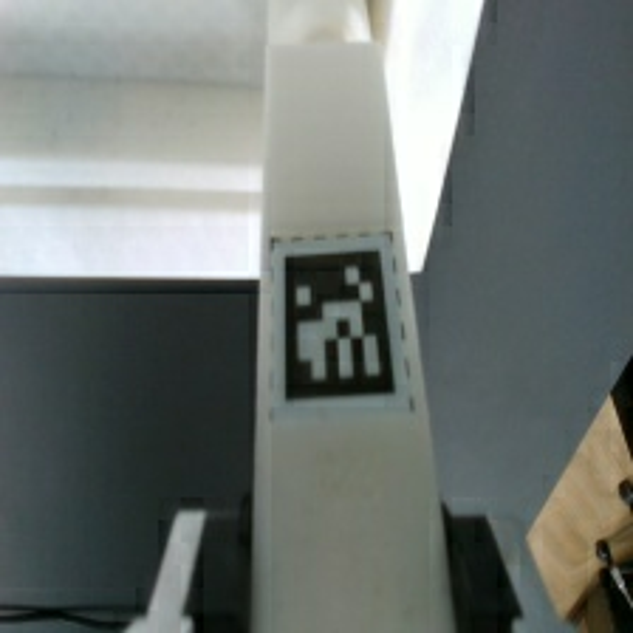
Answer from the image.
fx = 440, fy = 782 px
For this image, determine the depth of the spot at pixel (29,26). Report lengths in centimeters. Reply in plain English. Seen from the camera, the spot at pixel (29,26) lies at a depth of 15.1 centimeters.
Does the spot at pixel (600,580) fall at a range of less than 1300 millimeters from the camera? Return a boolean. False
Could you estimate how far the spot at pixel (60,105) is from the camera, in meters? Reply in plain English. The spot at pixel (60,105) appears at a camera distance of 0.157 meters.
